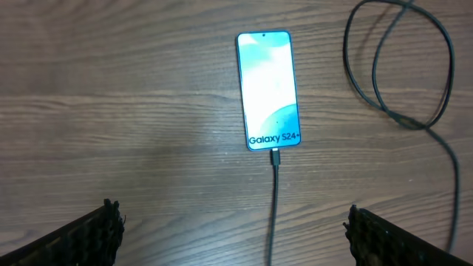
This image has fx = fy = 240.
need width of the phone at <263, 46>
0.075 metres.
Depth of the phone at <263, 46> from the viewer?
0.322 metres.
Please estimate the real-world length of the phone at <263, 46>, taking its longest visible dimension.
0.156 metres.
